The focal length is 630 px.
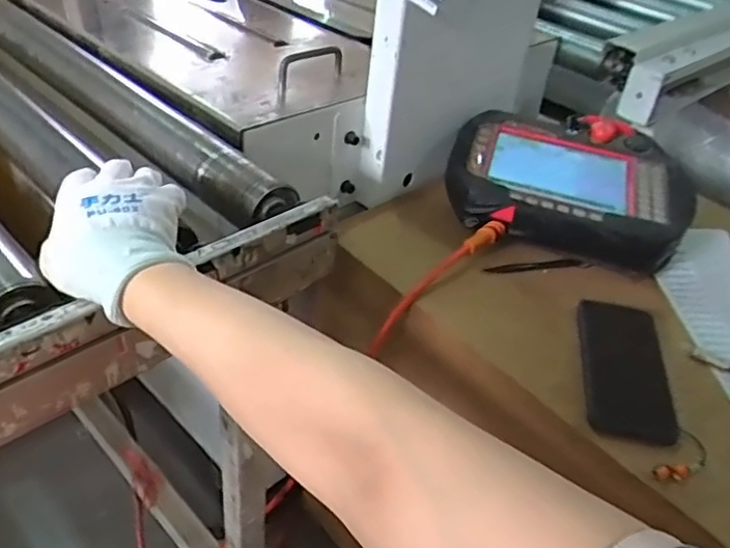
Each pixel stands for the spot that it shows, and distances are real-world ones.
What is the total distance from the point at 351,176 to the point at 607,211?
30.3 cm

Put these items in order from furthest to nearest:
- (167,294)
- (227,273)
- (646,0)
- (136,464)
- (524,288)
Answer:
(646,0)
(136,464)
(524,288)
(227,273)
(167,294)

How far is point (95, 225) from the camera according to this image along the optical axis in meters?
0.412

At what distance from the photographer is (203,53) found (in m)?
0.797

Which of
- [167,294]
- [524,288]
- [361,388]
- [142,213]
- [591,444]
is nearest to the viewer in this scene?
[361,388]

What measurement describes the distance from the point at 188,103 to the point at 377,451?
0.497 meters

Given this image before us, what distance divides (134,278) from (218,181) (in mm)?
207

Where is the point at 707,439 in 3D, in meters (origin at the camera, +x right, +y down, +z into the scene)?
(0.302, 0.146, 0.558)

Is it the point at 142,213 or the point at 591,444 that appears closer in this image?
the point at 142,213

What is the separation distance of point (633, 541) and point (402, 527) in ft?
0.309

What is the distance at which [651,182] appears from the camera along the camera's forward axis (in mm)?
757

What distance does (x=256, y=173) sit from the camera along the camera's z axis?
56.9cm

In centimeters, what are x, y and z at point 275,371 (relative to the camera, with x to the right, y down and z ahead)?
(-4.6, 4.9, 32.2)

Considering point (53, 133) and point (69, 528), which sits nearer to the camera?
point (53, 133)

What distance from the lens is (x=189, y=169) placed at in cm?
58.7

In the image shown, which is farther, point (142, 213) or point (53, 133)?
point (53, 133)

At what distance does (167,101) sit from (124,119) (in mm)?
60

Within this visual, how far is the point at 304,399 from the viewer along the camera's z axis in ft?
1.034

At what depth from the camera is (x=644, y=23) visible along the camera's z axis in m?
1.220

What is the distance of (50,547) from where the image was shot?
39.98 inches

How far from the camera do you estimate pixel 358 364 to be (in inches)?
13.04

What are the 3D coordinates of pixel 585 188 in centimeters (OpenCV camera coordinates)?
(25.3, -9.8, 72.6)

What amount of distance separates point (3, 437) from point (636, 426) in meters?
0.500
